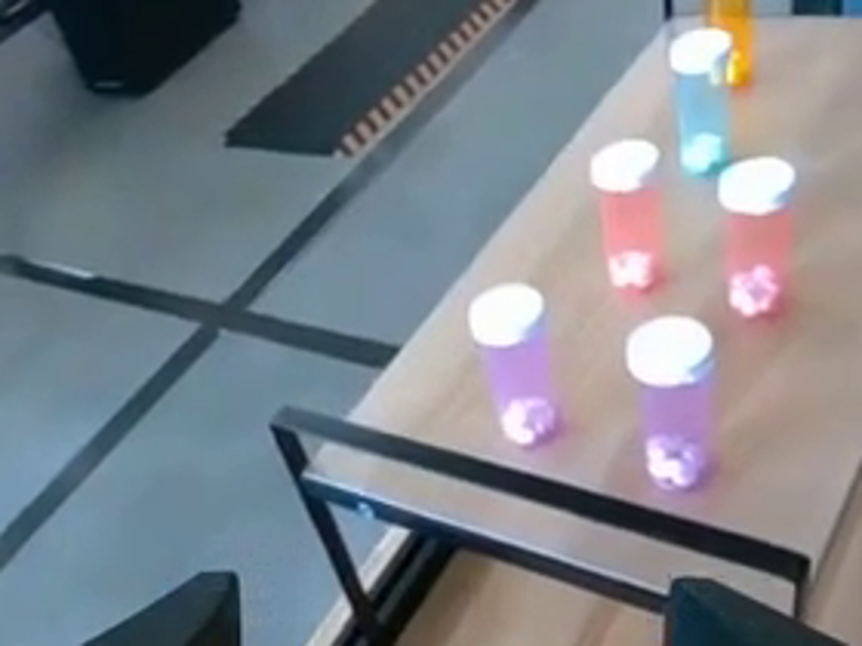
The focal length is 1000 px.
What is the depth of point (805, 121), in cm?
49.4
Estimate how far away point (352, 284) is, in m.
2.306
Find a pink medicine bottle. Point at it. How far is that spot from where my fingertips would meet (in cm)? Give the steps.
Where the fingertips would meet: at (474, 626), depth ≈ 11.0 cm
Pink medicine bottle: at (755, 183), depth ≈ 37.6 cm
Forward = object depth - fingertip depth = 37.6 - 11.0 = 26.6 cm
Right of the fingertips ≈ 13.1 cm
Down from the fingertips ≈ -12.1 cm
Distance = sqrt(forward^2 + right^2 + down^2) = sqrt(26.6^2 + 13.1^2 + (-12.1)^2) = 32.0 cm
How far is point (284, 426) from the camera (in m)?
0.402
